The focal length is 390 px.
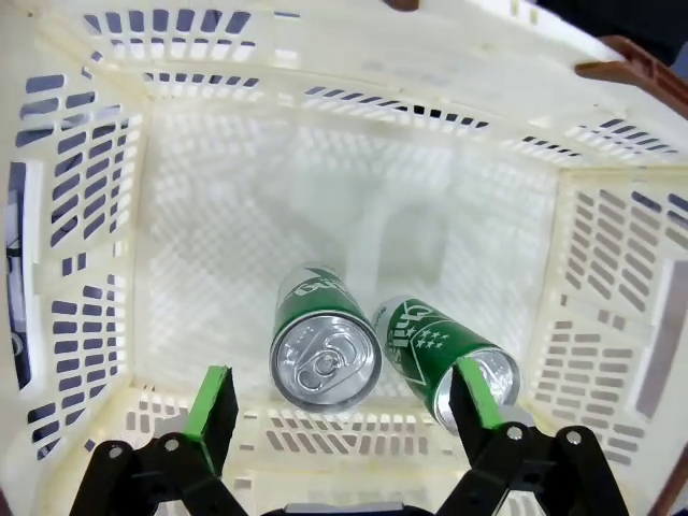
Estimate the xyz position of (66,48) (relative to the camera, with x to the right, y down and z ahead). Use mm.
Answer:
(-128, -100, 126)

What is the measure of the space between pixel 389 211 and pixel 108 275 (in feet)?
0.695

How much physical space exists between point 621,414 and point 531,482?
0.658 feet

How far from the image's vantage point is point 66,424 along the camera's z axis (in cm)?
17.1

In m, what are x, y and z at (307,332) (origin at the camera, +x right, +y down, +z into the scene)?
(-0.015, 0.030, 0.170)

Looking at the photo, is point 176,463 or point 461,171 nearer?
point 176,463

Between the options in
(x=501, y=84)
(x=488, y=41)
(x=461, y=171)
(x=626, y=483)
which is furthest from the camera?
(x=461, y=171)

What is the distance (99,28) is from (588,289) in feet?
1.193

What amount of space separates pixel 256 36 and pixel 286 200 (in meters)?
0.151

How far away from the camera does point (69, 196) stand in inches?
6.68

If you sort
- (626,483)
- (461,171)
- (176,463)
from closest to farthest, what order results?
(176,463)
(626,483)
(461,171)

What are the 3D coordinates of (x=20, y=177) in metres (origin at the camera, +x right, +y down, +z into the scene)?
(-0.138, -0.037, 0.123)

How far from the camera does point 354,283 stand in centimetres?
30.3

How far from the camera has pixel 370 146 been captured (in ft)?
0.938

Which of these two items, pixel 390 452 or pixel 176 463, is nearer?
pixel 176 463

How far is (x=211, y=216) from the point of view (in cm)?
27.9

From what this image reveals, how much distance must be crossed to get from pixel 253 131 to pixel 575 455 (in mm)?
273

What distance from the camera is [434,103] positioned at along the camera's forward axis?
0.208 m

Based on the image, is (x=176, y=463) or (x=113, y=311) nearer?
(x=176, y=463)

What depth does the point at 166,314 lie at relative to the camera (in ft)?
0.937

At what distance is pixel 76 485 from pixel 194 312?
16.1 centimetres

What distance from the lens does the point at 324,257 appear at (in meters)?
0.296

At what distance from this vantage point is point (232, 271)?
288 mm
